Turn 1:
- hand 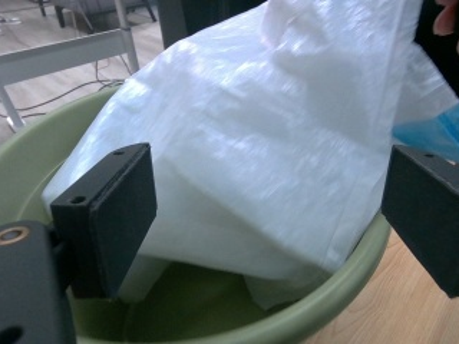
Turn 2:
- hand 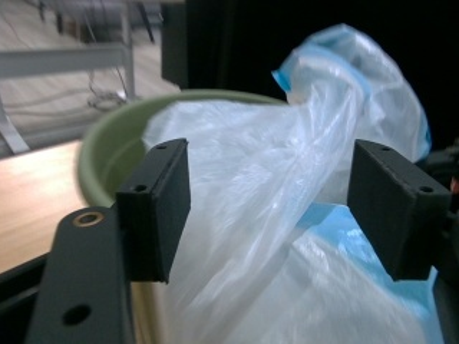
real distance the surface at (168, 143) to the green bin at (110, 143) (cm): 14.2
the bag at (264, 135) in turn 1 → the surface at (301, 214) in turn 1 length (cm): 4.3
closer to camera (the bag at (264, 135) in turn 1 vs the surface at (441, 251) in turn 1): surface at (441, 251) in turn 1
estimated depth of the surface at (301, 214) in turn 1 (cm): 14.2
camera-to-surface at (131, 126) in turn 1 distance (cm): 17.8
